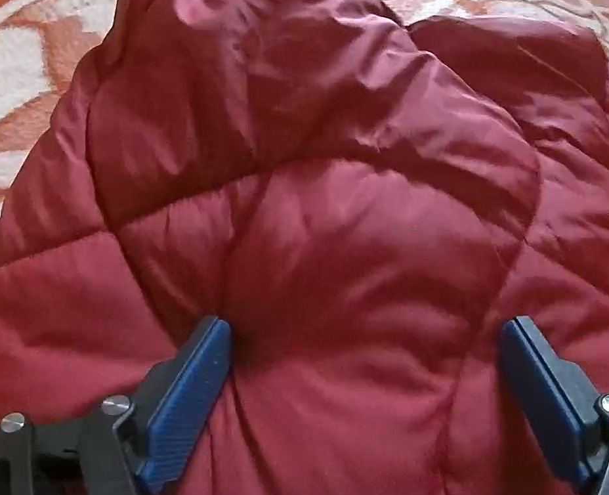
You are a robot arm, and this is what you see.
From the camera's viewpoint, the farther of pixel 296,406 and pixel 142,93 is pixel 142,93.
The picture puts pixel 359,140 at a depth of 13.1 cm.
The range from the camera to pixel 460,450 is 9.4 cm.
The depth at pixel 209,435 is 10.0 cm.
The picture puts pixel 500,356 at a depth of 10.5 cm.
